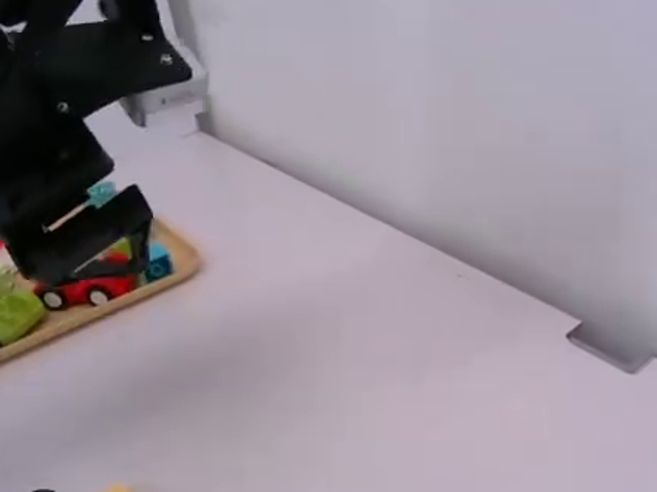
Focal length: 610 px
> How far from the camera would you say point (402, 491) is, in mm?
Point (402, 491) sits about 387 mm away.
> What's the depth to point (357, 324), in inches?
Somewhere near 21.4 in.
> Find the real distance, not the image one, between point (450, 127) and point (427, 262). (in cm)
The distance is about 13.4 cm.
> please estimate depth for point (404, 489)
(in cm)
38.6 cm from the camera.
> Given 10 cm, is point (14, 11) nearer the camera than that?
No
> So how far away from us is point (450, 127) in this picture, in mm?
Around 598 mm.
